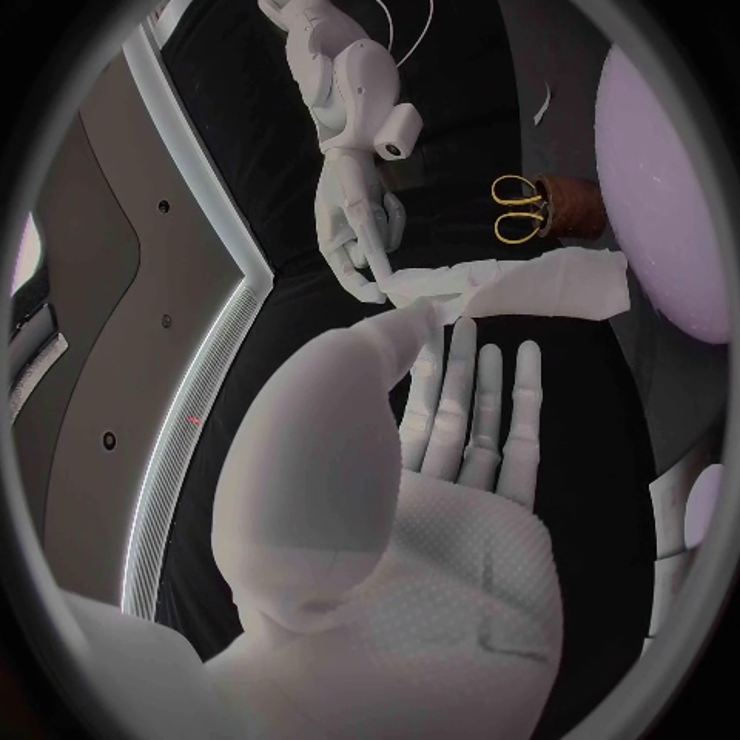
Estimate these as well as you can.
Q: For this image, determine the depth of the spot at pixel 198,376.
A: about 39.8 inches
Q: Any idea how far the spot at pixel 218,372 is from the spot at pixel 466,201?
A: about 66.4 inches
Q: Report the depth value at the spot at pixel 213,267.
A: about 42.4 inches
